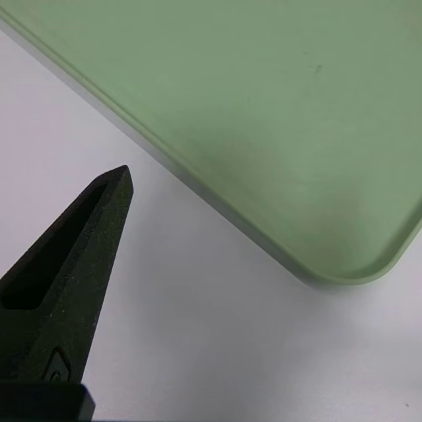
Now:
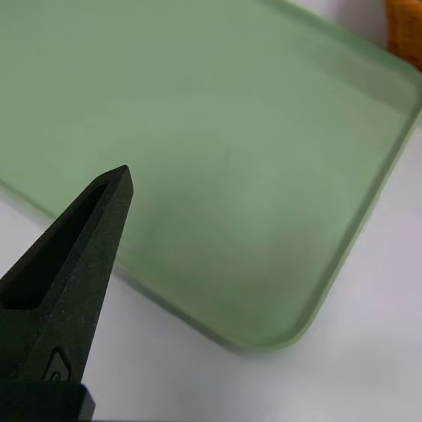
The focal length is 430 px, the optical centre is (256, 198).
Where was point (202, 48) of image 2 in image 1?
out of view
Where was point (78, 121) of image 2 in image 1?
[162, 22]
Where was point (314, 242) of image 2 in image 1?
[404, 179]
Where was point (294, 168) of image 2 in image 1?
[390, 97]
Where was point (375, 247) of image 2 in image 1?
out of view
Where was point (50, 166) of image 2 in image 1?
[129, 66]
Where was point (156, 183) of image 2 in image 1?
[238, 95]
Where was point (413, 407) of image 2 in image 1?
out of view
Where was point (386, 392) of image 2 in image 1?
out of view
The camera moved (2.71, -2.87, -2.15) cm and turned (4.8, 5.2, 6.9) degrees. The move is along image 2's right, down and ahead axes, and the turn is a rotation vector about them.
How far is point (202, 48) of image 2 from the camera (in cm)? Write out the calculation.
Match in image 1: out of view, so can't triangulate
Depth by eye ≈ 35.4 cm
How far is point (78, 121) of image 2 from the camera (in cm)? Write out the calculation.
Match in image 1: (162, 22)
Lens distortion: small
With the camera's turn undone = (162, 22) rotated by (-4.8, -5.2, -6.9) degrees = (105, 73)
Shift in y = 73 - 121 = -48 px
Pixels from centre = 73 - 198 = -125 px
Depth = (focal length * move down - pixels from centre * move ahead) / shift = (430 * (-2.87) - (-125) * (-2.15)) / (-48) = (-1234.1 - 268.75) / (-48) = -1502.85 / (-48) = 31.3 cm
